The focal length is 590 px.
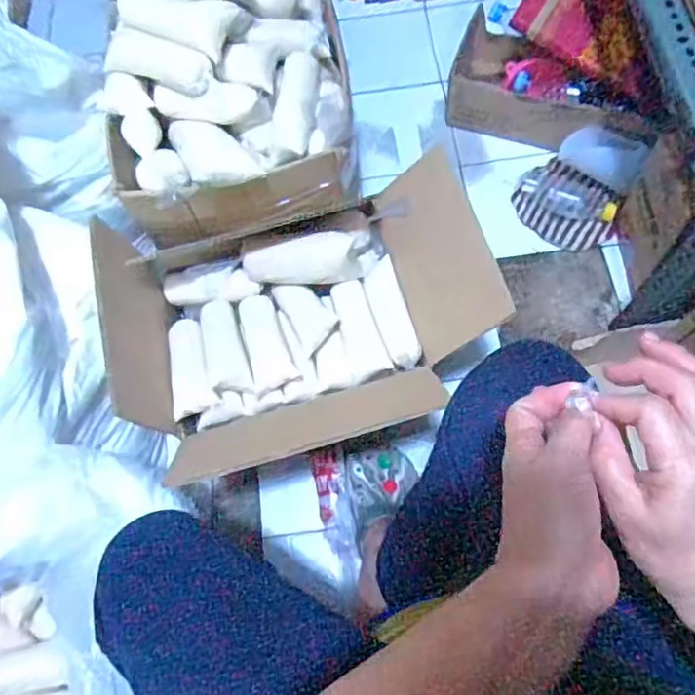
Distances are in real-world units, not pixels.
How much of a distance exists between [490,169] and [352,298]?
433mm

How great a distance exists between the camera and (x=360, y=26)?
48.48 inches

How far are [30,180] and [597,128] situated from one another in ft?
2.777

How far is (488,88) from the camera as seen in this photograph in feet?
3.315

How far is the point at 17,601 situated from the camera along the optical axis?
2.377 feet

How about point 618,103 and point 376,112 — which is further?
point 376,112

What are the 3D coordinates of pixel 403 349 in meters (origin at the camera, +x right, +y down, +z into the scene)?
(0.070, 0.002, 0.737)

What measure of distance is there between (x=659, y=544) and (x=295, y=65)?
658mm

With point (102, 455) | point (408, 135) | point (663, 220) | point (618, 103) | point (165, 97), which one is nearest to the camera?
point (102, 455)

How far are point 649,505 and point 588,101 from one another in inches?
32.93

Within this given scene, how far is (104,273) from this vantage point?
2.157 feet

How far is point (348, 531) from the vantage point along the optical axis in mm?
818

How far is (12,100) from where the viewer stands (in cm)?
66.2

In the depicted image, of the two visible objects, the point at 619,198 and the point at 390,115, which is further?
the point at 390,115

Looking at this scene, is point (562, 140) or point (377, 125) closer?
point (562, 140)

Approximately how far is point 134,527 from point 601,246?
0.828 m

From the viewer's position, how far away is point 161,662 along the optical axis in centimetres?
59.3

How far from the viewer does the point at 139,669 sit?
574 mm

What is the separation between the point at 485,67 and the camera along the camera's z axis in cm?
107.3

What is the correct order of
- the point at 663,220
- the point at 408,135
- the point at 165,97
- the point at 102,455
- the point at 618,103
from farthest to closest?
the point at 408,135, the point at 618,103, the point at 663,220, the point at 165,97, the point at 102,455

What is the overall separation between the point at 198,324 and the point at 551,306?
1.801ft

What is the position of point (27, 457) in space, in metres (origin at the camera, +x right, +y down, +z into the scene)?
(-0.349, 0.120, 0.658)

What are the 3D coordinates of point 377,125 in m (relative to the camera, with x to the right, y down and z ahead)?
(0.056, -0.412, 1.088)
